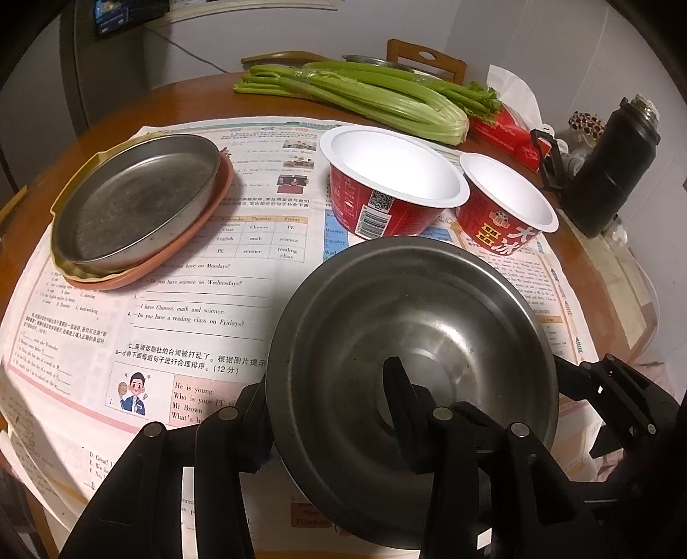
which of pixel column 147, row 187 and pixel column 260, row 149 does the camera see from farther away pixel column 260, row 149
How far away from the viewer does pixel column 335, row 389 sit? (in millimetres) around 121 mm
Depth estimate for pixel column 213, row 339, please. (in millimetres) around 129 mm
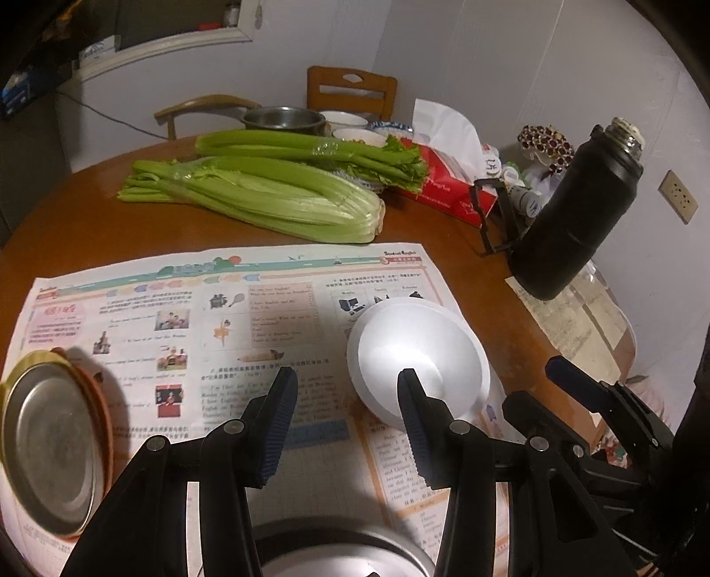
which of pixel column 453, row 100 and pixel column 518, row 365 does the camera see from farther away pixel column 453, row 100
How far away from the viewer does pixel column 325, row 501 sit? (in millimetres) around 151 mm
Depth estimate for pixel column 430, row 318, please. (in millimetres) around 212 mm
